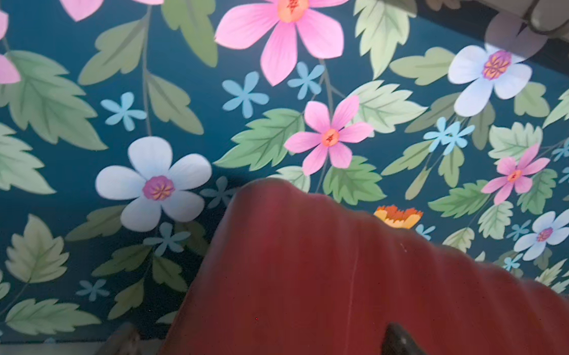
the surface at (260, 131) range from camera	26.6 cm.
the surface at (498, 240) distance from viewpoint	46.6 cm.
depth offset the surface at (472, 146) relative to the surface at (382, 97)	6.8 cm.
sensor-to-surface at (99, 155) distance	23.4 cm.
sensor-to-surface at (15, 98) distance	19.8 cm.
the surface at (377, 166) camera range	32.8 cm.
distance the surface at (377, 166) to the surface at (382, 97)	6.9 cm.
